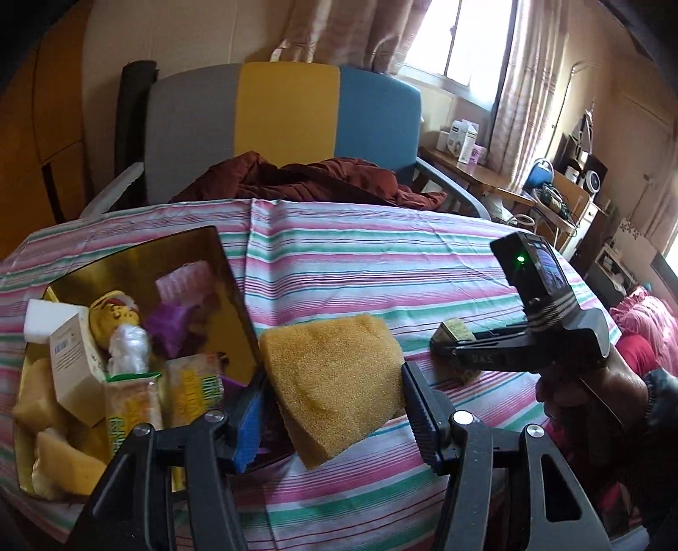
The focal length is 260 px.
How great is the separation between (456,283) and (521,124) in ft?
4.700

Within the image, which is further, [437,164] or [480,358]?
[437,164]

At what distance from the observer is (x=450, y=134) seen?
1.110m

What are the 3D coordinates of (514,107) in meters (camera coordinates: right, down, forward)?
(1.021, -1.093, 0.925)

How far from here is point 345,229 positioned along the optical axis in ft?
1.396

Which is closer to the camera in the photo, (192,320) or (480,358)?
(480,358)

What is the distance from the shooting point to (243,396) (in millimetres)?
88

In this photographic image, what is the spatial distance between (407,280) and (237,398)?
31.3 cm

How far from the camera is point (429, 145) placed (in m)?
1.238

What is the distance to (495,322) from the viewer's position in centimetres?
32.9

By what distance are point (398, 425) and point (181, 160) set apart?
1031 millimetres

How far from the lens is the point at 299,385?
0.329 feet

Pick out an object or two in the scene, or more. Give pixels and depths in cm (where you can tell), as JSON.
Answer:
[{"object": "yellow sponge", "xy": [335, 381], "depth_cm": 10.5}, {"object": "striped cloth", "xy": [381, 263], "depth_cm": 37.6}, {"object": "open box", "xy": [230, 311]}]

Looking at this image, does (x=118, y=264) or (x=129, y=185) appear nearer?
(x=118, y=264)

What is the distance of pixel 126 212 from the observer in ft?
1.280

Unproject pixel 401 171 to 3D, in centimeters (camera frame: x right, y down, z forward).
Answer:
(27.4, -53.3, 98.7)

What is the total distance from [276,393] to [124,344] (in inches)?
7.13

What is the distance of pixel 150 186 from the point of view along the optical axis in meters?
0.750
